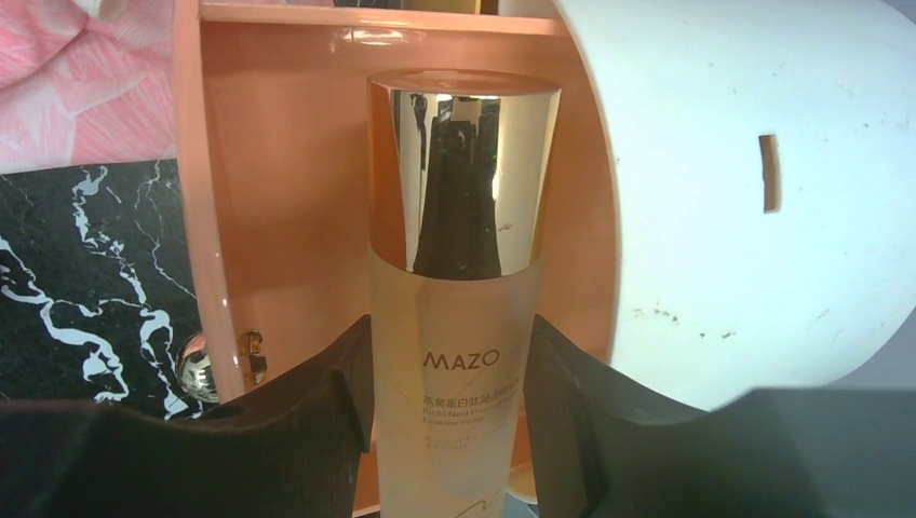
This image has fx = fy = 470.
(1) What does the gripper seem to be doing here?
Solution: Picking up or placing a cosmetic bottle
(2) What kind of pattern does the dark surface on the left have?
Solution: White marble-like veins
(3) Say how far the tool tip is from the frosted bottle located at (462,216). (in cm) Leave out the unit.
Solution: 5.7
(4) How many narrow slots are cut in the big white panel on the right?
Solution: One
